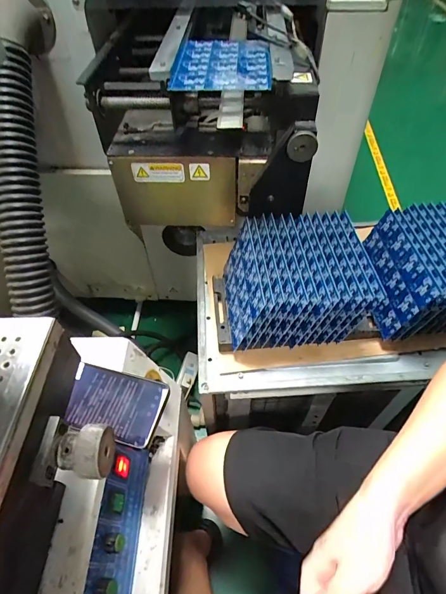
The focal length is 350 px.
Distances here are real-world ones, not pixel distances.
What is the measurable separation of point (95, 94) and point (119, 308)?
0.840 m

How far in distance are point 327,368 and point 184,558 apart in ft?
1.711

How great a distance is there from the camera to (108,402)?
40.1 cm

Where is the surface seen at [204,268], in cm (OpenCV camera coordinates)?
(-3.8, -5.9, 74.0)

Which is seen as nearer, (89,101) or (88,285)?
(89,101)

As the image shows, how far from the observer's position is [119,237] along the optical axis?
3.587 ft

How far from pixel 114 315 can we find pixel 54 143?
2.121 ft

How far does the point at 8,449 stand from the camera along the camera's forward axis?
0.666 ft

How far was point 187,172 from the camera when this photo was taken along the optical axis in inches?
27.00

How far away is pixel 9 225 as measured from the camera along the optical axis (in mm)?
625

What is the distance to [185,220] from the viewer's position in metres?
0.790

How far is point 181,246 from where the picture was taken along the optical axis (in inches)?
43.49

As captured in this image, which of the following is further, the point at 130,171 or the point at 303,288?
the point at 130,171

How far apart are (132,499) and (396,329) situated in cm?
47.0

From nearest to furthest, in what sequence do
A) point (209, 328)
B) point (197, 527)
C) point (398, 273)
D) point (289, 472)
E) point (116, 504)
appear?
point (116, 504), point (289, 472), point (398, 273), point (209, 328), point (197, 527)

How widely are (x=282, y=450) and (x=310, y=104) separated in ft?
1.779

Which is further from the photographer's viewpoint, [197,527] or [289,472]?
[197,527]

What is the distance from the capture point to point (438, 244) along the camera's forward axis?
0.579m

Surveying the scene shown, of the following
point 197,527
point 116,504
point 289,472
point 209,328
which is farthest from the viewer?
point 197,527

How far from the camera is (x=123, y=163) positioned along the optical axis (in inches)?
26.72

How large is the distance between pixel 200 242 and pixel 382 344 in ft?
1.455

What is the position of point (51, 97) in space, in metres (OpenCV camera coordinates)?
(-0.379, -0.441, 0.781)

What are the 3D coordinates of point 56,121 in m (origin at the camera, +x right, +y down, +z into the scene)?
(-0.391, -0.410, 0.827)
